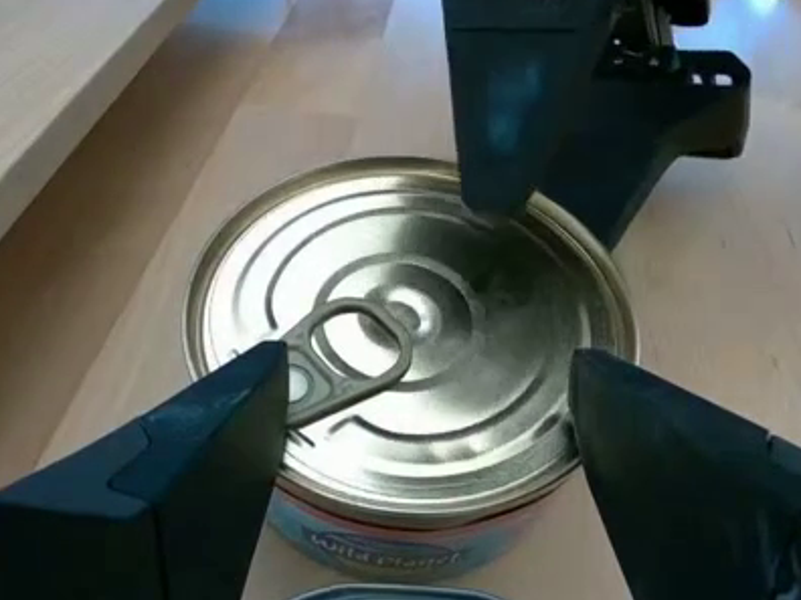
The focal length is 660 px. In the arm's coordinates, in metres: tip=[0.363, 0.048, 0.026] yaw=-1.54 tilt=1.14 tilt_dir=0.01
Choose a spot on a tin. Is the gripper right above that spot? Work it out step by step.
Tin: pixel (419, 475)
Where the gripper would land: (429, 386)
Offset right in the picture ≈ -0.002 m
Offset up in the picture ≈ -0.015 m
Picture right, in the arm's axes = (cos(yaw), sin(yaw)) = (cos(-1.54), sin(-1.54)) = (0.031, -1.000)
Picture up, in the arm's axes = (-sin(yaw), cos(yaw)) = (1.000, 0.031)
Move = offset right × picture right + offset up × picture up = -0.002 × (0.031, -1.000) + (-0.015) × (1.000, 0.031) = (-0.015, 0.002) m
New position = tip + move = (0.363, 0.048) + (-0.015, 0.002) = (0.348, 0.050) m
Distance to move = √((-0.015)² + 0.002²) = 0.015 m
Lined up (within 0.02 m)? 0.015 < 0.02, so yes
